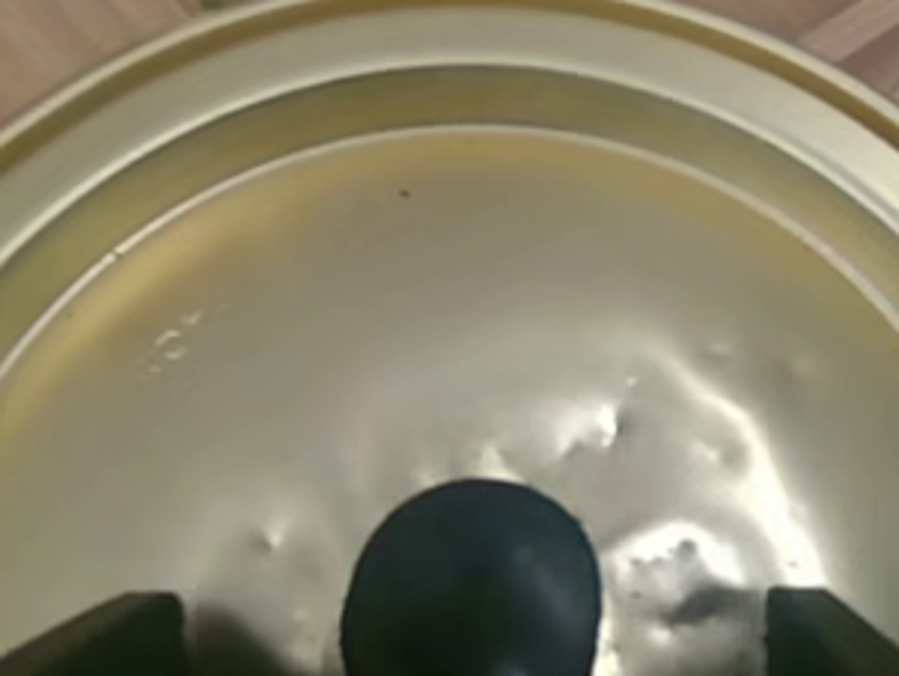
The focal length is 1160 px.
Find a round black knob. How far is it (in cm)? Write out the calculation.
Pixel: (474, 603)
Endpoints: (350, 591), (596, 652)
Size in pixels = √((596 - 350)² + (652 - 591)²) = 253 px
True size ≈ 2.3 cm
Depth = focal length · true size / size in pixels = 1160 · 2.3 / 253 = 10.5 cm
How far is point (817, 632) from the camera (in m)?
0.11
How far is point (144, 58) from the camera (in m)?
0.14
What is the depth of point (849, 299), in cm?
15.0
